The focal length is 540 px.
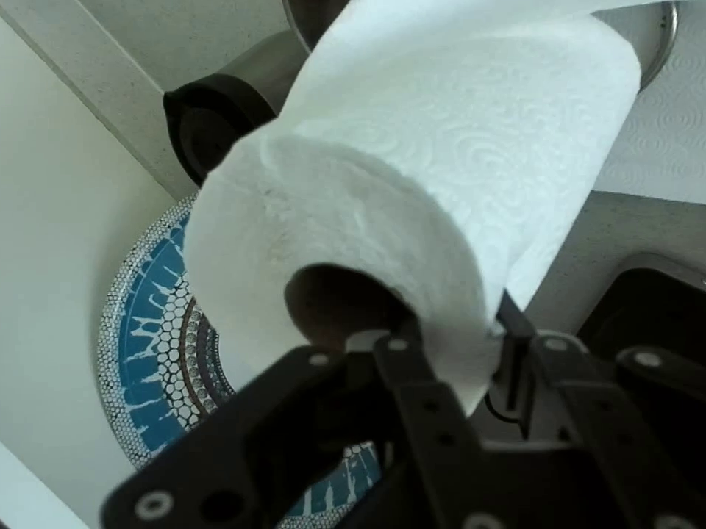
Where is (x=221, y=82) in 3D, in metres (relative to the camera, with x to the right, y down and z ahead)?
(-0.123, -0.171, 0.505)

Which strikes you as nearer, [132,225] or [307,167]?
[307,167]

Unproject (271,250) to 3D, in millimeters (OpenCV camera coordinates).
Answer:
(-23, -4, 151)

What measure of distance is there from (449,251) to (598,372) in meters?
0.043

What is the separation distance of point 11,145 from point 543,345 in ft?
2.327

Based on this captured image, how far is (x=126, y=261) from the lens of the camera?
0.608 meters

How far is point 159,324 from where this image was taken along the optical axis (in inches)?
24.07

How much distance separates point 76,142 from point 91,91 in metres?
0.080

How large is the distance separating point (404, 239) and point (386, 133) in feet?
0.089

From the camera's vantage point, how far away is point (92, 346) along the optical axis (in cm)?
60.7

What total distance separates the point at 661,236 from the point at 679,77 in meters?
0.163

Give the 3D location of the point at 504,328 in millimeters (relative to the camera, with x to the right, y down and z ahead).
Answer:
(41, 18, 148)

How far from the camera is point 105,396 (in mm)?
584

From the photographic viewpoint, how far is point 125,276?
1.998ft

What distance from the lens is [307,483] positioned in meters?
0.117

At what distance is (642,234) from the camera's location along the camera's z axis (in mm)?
544

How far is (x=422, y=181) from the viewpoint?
12.8cm

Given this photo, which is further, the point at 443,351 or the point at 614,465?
the point at 443,351

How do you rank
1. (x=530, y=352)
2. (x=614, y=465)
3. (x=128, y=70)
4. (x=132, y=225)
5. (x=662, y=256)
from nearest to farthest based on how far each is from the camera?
1. (x=614, y=465)
2. (x=530, y=352)
3. (x=662, y=256)
4. (x=132, y=225)
5. (x=128, y=70)

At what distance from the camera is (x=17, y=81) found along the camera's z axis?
0.681 meters

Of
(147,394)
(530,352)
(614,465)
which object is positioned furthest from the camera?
(147,394)

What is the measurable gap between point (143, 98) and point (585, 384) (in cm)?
78.7

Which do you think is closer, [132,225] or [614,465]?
[614,465]
